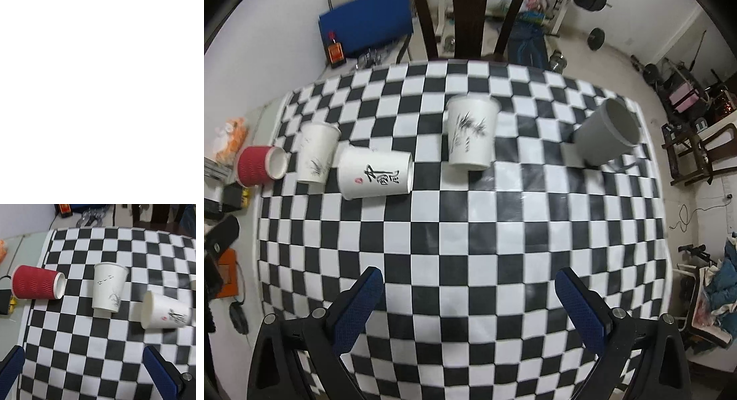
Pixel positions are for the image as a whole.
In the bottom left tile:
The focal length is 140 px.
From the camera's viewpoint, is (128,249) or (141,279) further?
(128,249)

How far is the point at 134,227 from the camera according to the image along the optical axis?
0.78 meters

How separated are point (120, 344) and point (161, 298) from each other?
0.12m

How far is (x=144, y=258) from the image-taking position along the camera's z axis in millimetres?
335

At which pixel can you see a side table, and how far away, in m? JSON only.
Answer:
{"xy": [8, 258], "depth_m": 0.412}

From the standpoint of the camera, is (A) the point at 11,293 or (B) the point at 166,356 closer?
(B) the point at 166,356

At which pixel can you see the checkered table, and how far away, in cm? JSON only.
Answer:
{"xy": [82, 356], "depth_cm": 28.6}

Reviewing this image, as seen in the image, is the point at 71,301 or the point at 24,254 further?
the point at 24,254

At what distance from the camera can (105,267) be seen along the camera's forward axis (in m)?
0.27

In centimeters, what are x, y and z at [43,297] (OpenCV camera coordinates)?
(-12.0, -1.1, 30.0)

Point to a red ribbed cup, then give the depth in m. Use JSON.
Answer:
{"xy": [36, 286], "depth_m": 0.280}

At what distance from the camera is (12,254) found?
41.4 cm

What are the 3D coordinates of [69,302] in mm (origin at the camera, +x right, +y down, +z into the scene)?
(-67, 1, 327)

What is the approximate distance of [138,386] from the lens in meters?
0.25

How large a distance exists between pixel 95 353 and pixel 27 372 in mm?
178

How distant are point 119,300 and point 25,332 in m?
0.24

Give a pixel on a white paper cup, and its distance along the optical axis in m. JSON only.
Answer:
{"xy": [109, 286], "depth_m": 0.263}

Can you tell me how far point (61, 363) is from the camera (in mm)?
286

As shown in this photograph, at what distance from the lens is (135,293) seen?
0.31m

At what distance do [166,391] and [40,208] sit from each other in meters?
0.95

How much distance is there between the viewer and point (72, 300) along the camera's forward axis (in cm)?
32.7
